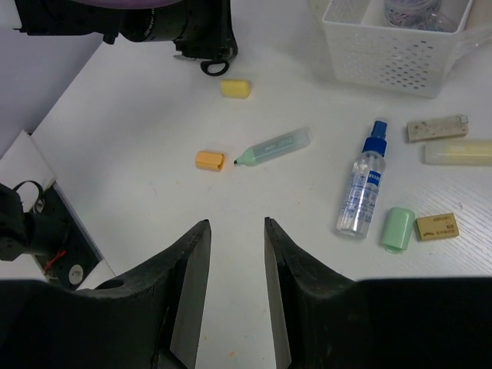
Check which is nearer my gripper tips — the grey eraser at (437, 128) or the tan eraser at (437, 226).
The tan eraser.

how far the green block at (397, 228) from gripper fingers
8.3 inches.

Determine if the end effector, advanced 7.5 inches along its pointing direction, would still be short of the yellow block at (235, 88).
Yes.

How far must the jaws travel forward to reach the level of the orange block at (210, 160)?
8.2 inches.

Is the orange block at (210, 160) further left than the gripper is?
Yes.

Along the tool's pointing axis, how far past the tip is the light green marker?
7.9 inches.

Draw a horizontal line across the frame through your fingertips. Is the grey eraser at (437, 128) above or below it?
Above.

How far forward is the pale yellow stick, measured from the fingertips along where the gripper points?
5.3 inches.

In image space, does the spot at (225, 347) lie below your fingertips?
Yes.

